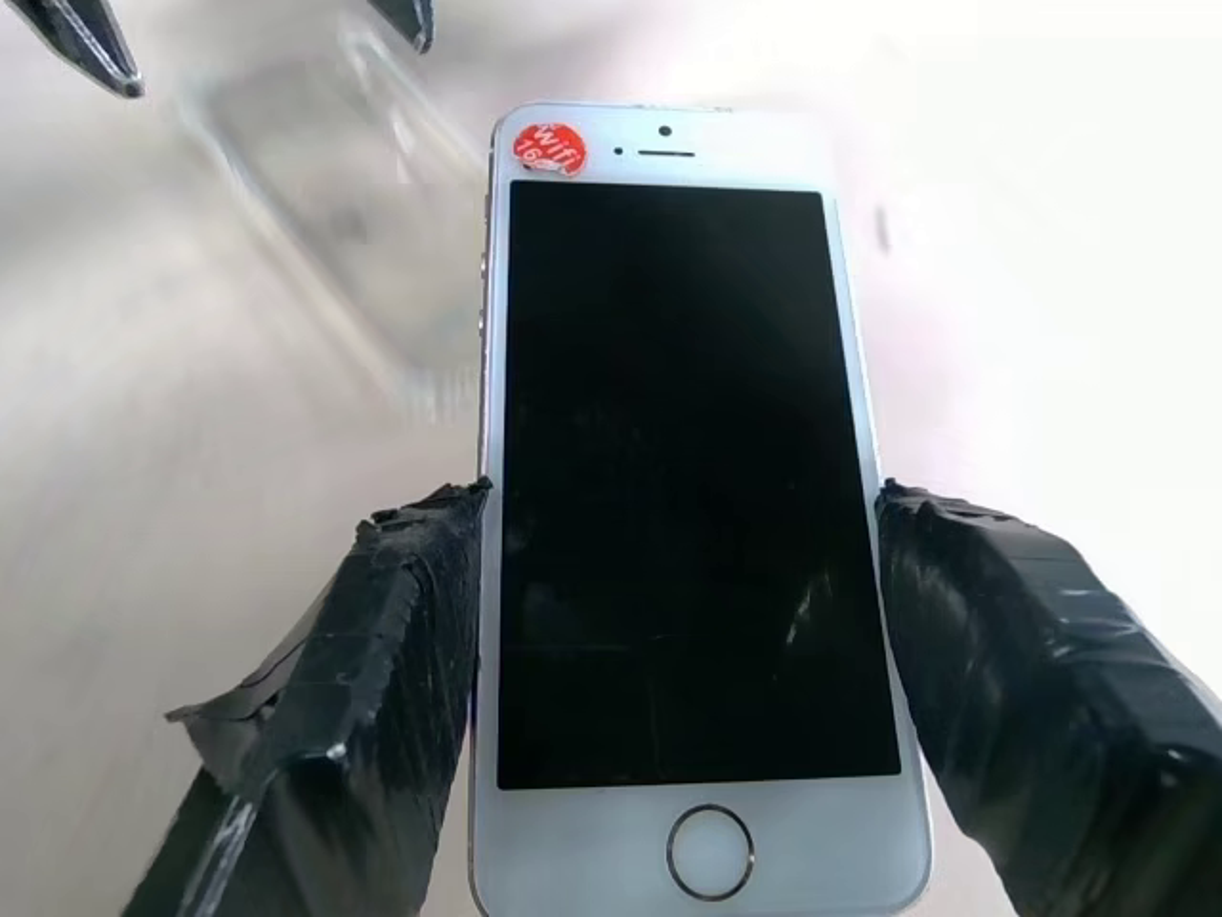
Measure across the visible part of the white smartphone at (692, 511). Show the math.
Actual size ~ 5.1 cm
Endpoints: (487, 511), (873, 511)
Size in the image = 873 - 487 = 386 px
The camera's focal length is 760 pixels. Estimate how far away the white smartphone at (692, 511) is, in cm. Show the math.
Depth = focal length * actual size / size in the image = 760 * 5.1 / 386 = 10.0 cm
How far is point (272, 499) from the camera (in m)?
0.163
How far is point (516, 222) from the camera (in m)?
0.114
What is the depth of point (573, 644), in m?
0.092
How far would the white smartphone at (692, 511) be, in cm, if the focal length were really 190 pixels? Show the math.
Depth = focal length * actual size / size in the image = 190 * 5.1 / 386 = 2.5 cm
